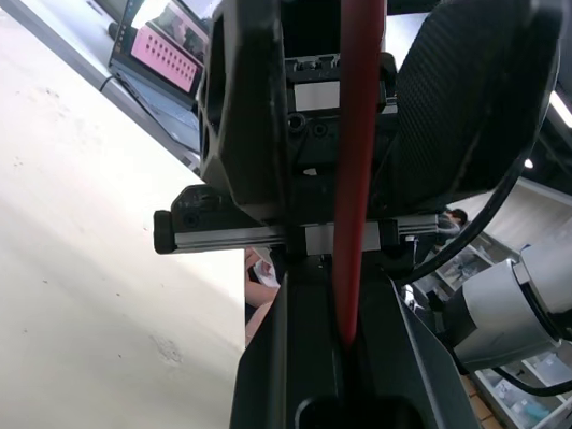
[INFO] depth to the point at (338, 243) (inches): 2
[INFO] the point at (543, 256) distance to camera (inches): 10
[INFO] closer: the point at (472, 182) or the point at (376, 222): point at (472, 182)
